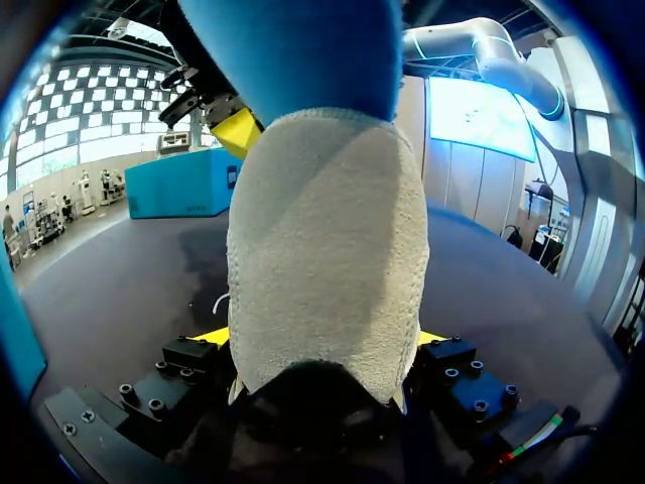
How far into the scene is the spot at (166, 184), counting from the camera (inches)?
14.5 in, roughly.
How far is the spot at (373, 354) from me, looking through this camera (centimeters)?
5.5 cm, roughly.
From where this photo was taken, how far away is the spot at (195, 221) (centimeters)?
Roughly 37.6 cm from the viewpoint.
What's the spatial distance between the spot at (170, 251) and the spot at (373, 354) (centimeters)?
~29.9 cm
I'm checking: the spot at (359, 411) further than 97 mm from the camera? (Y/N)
N
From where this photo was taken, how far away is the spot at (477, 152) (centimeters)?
172.2 cm from the camera.
